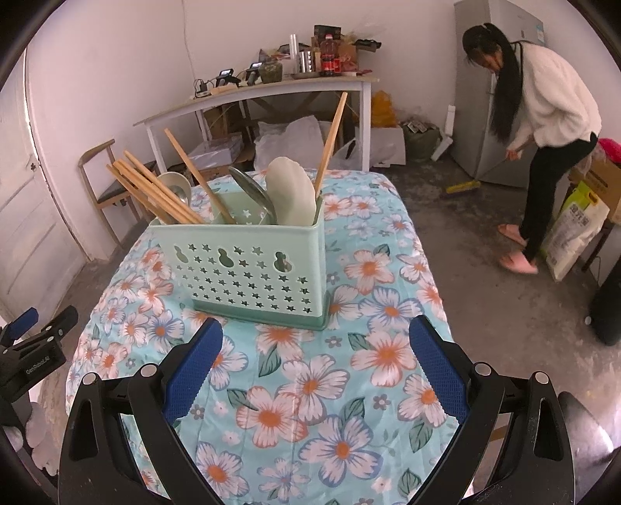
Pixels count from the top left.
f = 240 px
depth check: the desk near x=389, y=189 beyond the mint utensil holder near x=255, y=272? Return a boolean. true
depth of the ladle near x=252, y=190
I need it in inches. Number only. 8.5
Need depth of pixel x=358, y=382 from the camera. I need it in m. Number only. 0.210
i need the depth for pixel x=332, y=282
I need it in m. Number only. 0.307
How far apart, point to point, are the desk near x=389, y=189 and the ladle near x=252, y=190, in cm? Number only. 34.7
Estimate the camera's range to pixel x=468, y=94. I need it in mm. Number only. 1273
